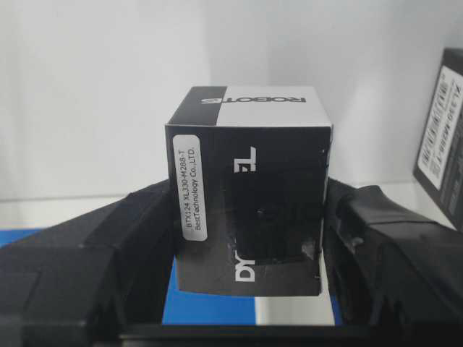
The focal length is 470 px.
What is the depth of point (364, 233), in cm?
9.9
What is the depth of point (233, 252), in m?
0.144
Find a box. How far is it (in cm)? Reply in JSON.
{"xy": [248, 147], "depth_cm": 12.9}
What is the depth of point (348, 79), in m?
0.200
